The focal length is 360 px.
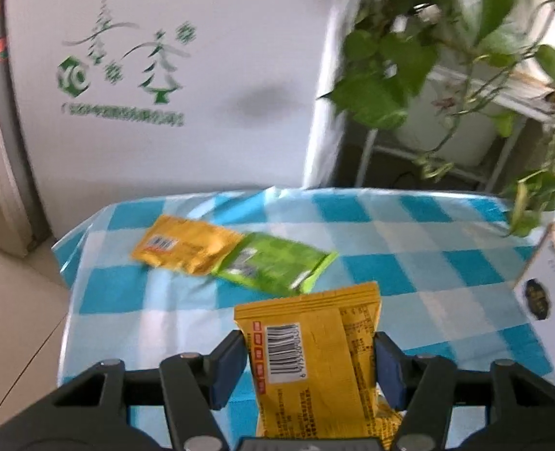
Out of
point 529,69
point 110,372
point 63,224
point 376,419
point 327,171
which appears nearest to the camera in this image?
point 110,372

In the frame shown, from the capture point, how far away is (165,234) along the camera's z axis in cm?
30.4

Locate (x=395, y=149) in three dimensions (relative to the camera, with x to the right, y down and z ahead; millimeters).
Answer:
(214, -141, 629)

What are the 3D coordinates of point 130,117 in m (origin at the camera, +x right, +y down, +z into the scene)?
(-0.189, -0.139, 0.422)

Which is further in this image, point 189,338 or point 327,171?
point 327,171

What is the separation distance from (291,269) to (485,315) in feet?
0.58

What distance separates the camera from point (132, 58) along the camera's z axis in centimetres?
37.0

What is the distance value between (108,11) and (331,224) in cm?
36.4

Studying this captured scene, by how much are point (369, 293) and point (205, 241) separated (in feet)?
0.58

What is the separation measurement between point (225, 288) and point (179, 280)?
3.8 cm

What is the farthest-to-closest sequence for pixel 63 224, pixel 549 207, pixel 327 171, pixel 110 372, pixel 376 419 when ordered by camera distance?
pixel 63 224, pixel 327 171, pixel 549 207, pixel 376 419, pixel 110 372

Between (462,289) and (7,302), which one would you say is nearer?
(462,289)

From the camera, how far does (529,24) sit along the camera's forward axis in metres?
0.24

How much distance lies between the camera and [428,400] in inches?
2.74

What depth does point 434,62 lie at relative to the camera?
0.29m

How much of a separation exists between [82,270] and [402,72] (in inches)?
13.37

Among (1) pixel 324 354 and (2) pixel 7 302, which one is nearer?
(1) pixel 324 354

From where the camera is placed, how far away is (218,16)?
31.7 centimetres

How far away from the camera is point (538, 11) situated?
22.9 centimetres

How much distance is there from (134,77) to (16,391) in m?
0.51

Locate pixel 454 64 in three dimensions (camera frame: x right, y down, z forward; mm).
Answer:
(180, -173, 320)

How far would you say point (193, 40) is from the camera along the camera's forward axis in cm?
34.0

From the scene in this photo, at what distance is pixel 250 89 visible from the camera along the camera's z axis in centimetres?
35.7
